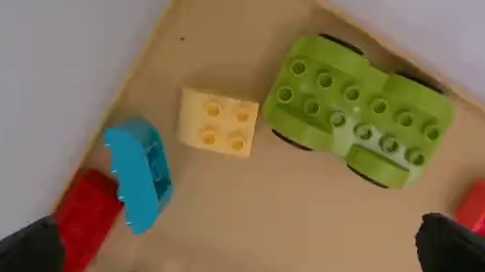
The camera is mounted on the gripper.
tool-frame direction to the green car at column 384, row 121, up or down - down
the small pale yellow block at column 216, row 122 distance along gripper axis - 121 millimeters
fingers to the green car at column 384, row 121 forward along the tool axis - 110 millimeters
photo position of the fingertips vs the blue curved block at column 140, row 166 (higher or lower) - lower
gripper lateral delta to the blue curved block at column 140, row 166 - 58 millimeters left
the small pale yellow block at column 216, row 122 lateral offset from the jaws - 15 millimeters left
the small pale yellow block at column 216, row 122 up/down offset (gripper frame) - 34 millimeters down
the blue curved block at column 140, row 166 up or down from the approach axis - down
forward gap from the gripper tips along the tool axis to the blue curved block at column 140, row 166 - 106 millimeters
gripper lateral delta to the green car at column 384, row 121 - 80 millimeters right
